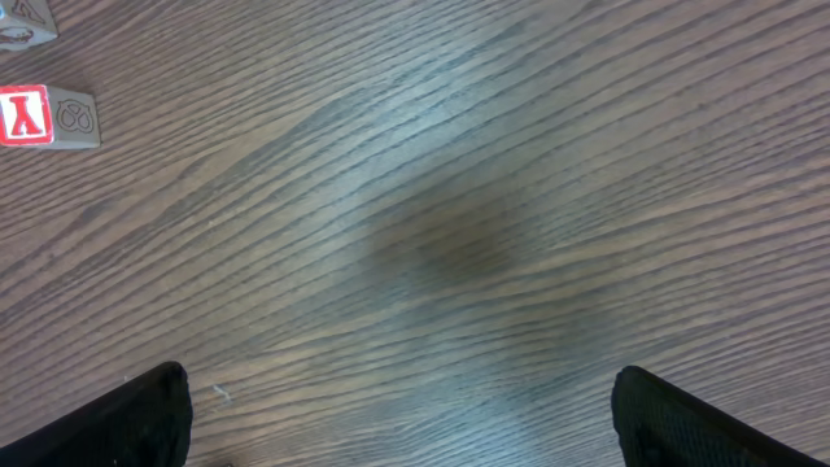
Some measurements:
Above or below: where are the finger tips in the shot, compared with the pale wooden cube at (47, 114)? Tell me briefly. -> In the shot, the finger tips are below the pale wooden cube at (47, 114).
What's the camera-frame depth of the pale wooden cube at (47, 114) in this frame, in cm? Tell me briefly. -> About 21.5 cm.
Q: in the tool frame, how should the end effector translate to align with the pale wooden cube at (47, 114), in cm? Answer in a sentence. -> Move the gripper 18.9 cm to the left and 3.7 cm up.
